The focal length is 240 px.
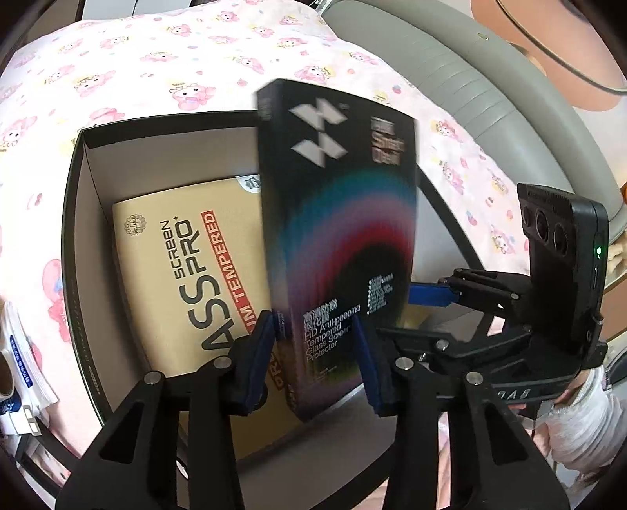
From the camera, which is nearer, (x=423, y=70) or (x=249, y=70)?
(x=249, y=70)

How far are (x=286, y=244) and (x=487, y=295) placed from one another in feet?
0.471

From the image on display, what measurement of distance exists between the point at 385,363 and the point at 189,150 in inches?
7.17

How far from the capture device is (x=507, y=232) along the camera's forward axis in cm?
41.5

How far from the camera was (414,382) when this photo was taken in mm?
66

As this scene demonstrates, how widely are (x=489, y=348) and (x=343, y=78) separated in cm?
61.4

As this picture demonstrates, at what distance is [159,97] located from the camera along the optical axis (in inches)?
9.58

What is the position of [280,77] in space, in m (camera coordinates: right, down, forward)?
(-0.066, -0.393, 0.419)

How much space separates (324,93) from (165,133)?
11.3 cm

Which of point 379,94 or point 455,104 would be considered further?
point 455,104

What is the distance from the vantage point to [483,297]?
0.138 m

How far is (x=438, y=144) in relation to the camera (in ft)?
1.620

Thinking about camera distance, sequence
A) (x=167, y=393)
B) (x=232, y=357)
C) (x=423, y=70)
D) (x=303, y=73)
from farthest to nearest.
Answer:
(x=423, y=70) > (x=303, y=73) > (x=232, y=357) > (x=167, y=393)

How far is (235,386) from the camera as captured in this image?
0.230 ft

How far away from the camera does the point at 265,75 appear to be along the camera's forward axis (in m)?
0.395

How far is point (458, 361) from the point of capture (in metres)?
0.084

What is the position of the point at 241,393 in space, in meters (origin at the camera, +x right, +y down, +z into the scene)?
(-0.023, 0.045, 0.067)

